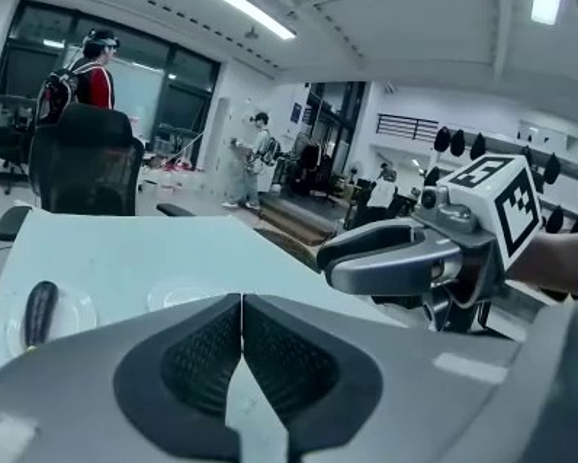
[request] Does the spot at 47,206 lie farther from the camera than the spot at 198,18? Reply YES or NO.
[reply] NO
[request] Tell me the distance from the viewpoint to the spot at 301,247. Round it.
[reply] Depth: 4 feet.
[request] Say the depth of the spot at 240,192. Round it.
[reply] It's roughly 13 feet from the lens.
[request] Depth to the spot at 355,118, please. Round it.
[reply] Roughly 17 feet.
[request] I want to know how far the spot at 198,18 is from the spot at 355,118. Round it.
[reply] It comes to 14 feet.
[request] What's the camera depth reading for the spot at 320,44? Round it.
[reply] Estimated at 8 feet.
